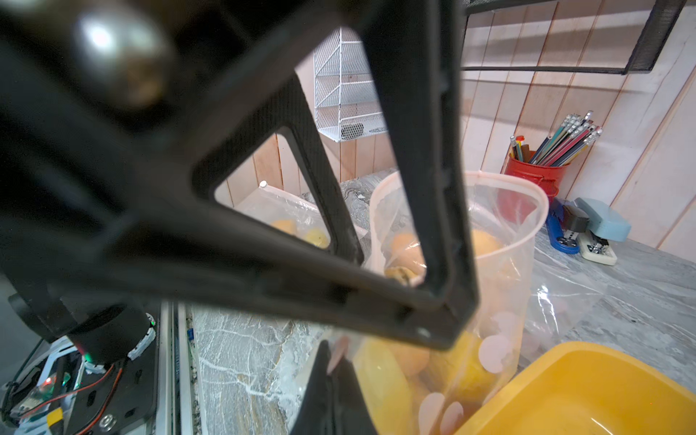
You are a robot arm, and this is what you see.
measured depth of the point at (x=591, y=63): 45.7 cm
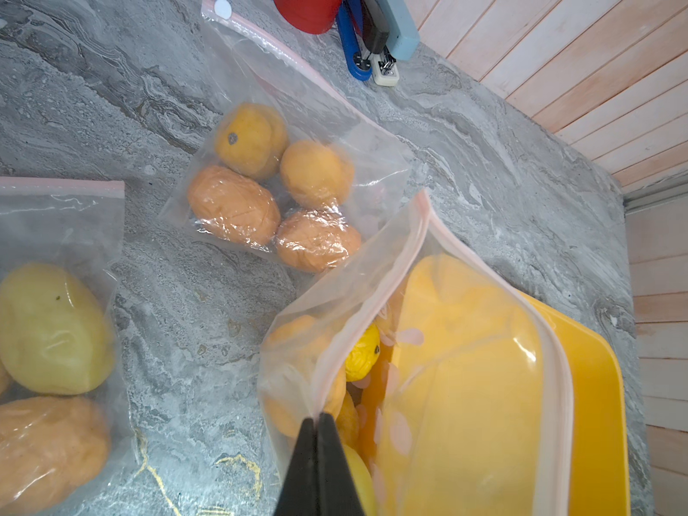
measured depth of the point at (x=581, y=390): 42.9 cm
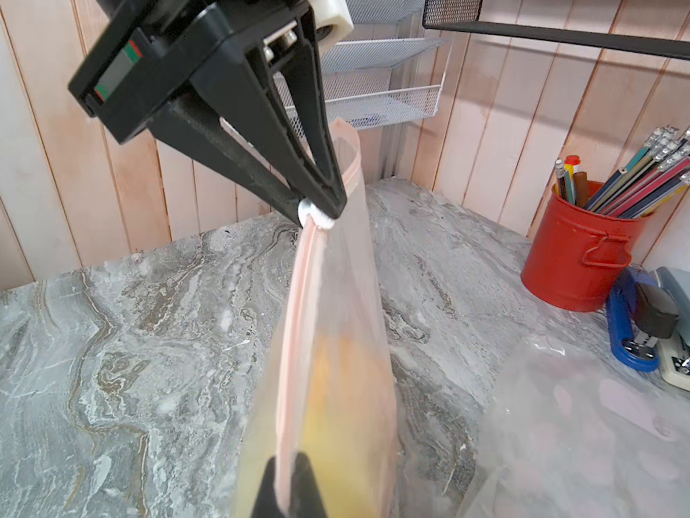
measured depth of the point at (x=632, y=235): 45.8 cm
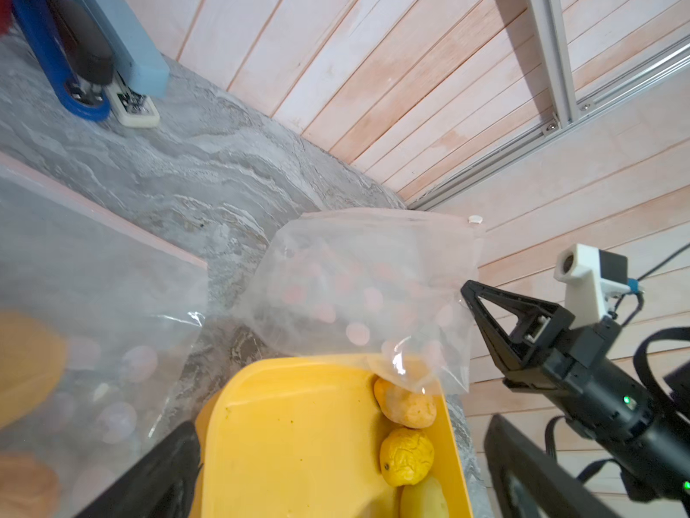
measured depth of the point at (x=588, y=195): 58.6 cm
